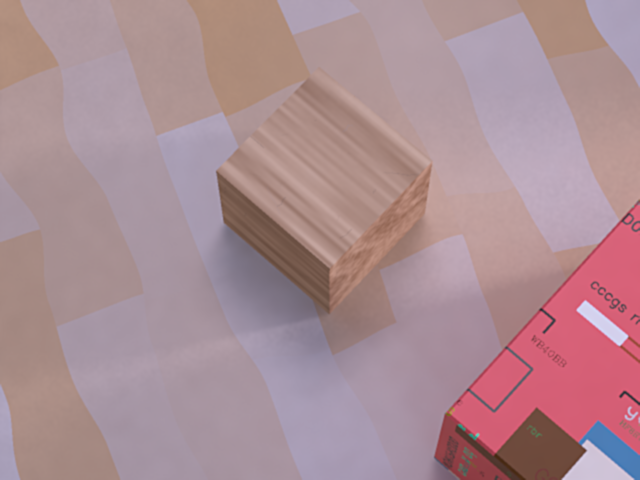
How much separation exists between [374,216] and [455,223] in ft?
0.170

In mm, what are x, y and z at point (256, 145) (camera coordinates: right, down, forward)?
(-18, -27, 536)

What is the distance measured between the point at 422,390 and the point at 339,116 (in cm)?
8.4

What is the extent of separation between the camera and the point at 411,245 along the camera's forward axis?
0.571m

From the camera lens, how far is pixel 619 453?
1.626ft

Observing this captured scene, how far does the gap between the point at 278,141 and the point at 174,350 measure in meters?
0.072

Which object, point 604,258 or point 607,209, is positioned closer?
point 604,258

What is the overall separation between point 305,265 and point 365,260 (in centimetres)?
2.1

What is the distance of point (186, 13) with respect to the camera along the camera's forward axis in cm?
59.7

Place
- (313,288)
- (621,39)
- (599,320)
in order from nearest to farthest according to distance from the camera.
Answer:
(599,320), (313,288), (621,39)

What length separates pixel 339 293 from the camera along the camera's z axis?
21.88 inches

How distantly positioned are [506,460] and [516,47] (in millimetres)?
153

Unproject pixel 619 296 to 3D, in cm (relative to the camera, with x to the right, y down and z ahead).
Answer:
(8.0, 1.5, 51.0)

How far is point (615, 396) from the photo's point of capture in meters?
0.501

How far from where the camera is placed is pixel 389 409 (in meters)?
0.555

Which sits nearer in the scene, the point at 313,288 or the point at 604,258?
the point at 604,258

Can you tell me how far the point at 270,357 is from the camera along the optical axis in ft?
1.837

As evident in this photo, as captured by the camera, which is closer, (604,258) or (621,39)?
(604,258)

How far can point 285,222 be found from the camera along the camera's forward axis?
52.8 cm

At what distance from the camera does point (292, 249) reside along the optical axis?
538 mm

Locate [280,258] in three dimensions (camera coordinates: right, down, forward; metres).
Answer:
(-0.012, 0.005, 0.556)

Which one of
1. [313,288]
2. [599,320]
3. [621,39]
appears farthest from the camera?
[621,39]
